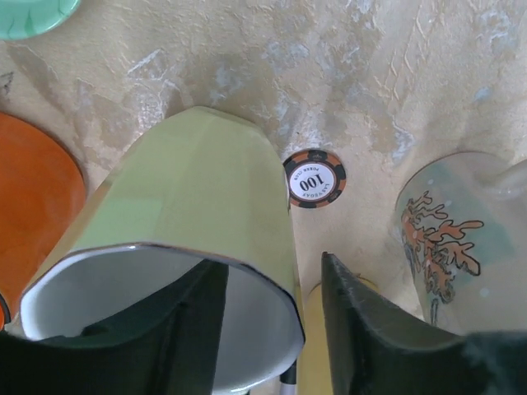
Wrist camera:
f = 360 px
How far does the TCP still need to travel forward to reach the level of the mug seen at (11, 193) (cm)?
2.3 cm

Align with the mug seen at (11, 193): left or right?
Left

